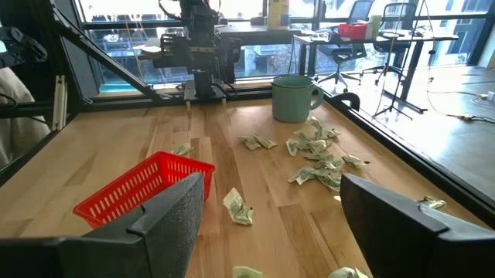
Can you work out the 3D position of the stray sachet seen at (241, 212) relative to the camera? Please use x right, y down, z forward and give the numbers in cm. [-1.4, 10.8, 37.6]
